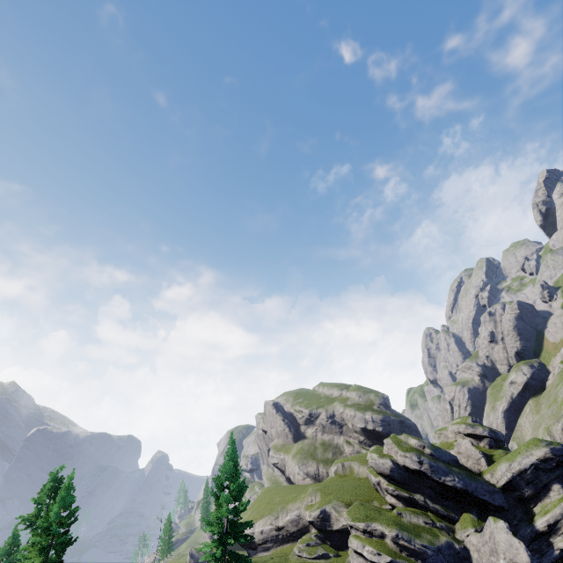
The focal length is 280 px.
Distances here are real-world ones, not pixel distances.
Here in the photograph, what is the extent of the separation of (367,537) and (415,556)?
604cm

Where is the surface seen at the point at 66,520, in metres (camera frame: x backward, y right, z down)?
(-28.53, -21.80, 24.21)

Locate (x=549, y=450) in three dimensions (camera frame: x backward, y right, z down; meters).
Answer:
(-40.59, 38.63, 24.42)

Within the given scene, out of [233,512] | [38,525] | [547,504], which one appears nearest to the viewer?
[233,512]

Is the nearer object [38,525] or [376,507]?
[38,525]

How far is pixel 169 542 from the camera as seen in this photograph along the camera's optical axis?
67.6m

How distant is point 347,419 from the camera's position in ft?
238

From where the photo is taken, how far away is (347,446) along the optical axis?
2719 inches

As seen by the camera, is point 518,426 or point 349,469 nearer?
point 349,469

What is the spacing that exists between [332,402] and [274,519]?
3422 centimetres

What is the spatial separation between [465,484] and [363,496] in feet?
53.6

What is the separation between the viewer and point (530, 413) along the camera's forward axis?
6862cm

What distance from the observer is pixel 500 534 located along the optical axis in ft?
114

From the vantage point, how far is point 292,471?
66.7m

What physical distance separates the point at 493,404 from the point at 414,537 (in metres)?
53.7

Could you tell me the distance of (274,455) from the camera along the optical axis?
75125mm

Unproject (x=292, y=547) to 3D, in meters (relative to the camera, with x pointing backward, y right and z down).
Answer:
(-46.69, 1.82, 44.13)

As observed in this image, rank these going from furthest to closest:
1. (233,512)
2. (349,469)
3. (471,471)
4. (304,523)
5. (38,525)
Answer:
(349,469) → (304,523) → (471,471) → (38,525) → (233,512)

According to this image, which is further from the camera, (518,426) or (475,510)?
(518,426)

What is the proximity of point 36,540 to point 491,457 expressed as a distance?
6145cm

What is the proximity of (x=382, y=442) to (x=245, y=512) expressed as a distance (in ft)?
113

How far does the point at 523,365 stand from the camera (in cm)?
7675

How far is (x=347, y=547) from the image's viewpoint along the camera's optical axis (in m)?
44.1
